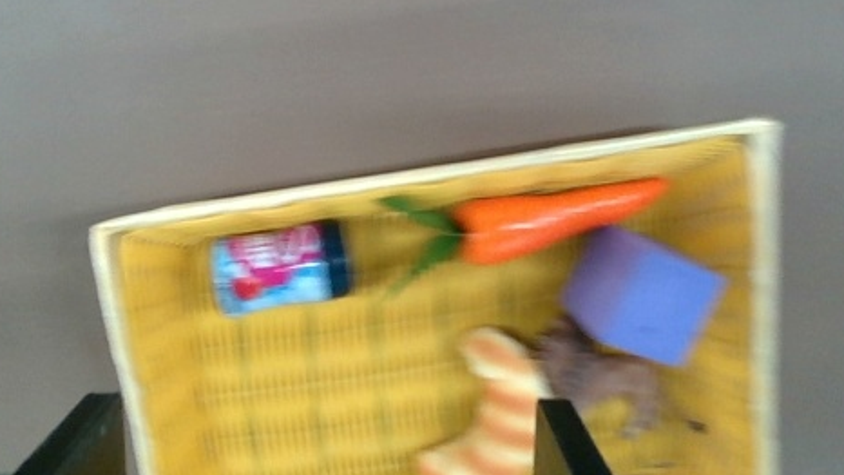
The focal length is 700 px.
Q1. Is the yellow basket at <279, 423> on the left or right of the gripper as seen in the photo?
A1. I'm going with left.

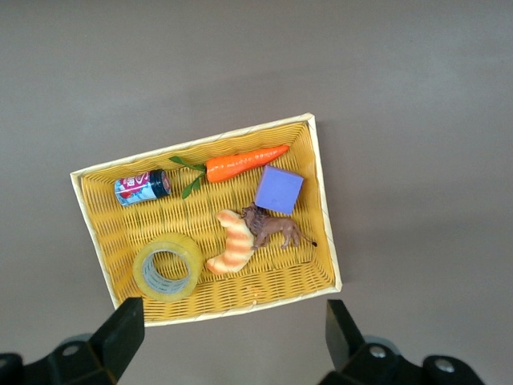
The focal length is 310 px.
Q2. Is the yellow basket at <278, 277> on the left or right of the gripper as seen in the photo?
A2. I'm going with right.

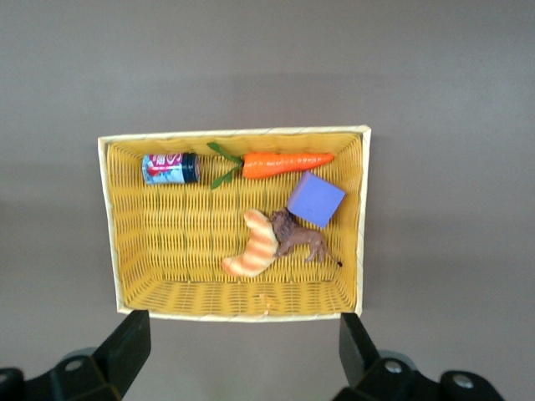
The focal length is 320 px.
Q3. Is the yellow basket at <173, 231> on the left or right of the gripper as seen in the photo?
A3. I'm going with left.

